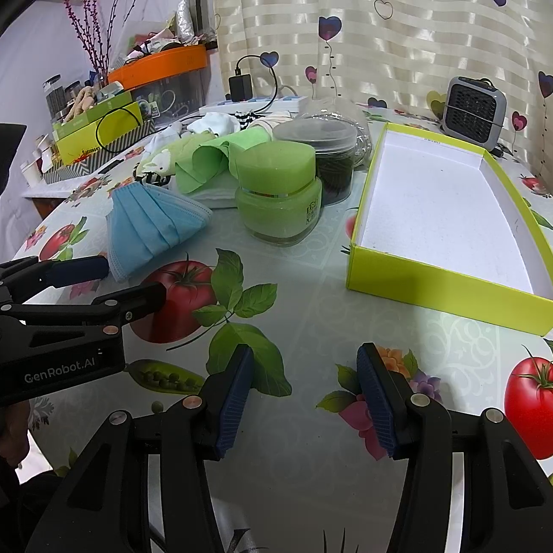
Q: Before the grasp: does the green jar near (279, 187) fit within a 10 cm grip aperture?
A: yep
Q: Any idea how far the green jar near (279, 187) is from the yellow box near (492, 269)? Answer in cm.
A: roughly 16.6 cm
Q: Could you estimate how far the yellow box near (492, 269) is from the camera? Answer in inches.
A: roughly 6.4 in
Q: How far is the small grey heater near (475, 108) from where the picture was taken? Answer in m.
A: roughly 0.306 m
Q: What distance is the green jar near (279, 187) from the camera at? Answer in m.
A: roughly 0.145 m
